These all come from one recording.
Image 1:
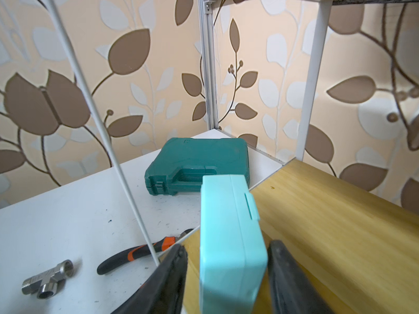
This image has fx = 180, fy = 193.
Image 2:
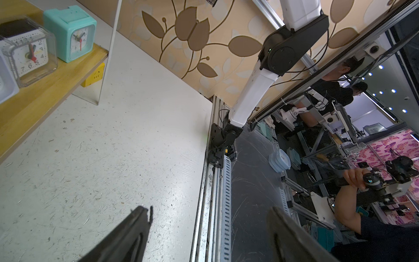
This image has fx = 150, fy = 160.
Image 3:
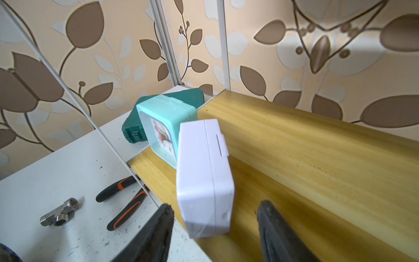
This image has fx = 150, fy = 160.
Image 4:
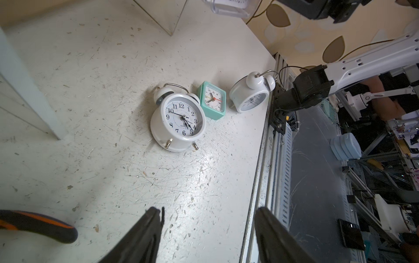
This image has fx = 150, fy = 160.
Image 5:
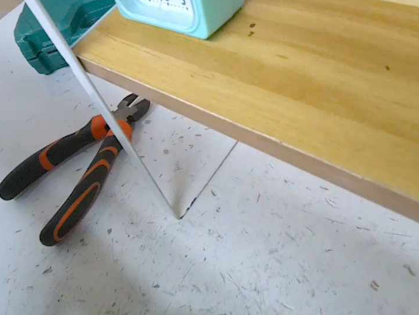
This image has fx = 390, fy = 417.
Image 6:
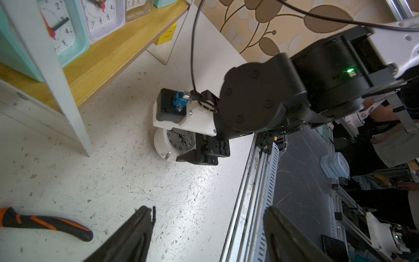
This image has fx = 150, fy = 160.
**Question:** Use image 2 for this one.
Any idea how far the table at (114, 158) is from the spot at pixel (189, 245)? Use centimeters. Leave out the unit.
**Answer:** 27

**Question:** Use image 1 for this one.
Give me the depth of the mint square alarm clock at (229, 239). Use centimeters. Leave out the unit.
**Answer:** 8

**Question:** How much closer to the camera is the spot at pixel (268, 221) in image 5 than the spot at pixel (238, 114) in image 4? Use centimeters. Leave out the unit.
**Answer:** 8

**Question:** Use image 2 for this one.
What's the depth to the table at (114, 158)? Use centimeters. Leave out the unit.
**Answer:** 36

